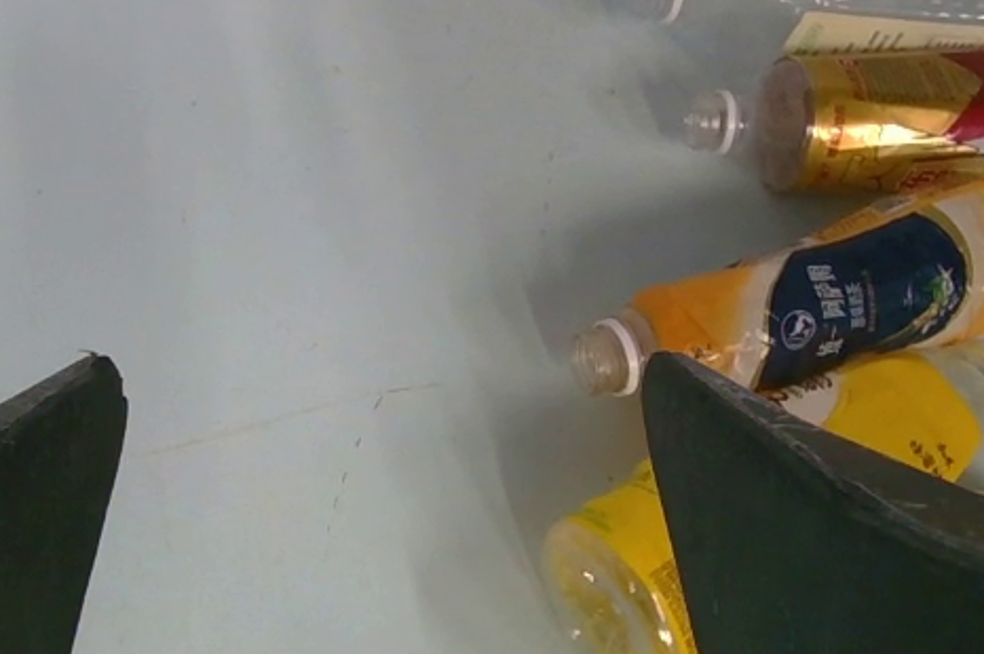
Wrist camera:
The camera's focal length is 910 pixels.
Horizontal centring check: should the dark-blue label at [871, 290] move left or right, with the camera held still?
Left.
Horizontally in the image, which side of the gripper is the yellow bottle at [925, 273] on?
Right.
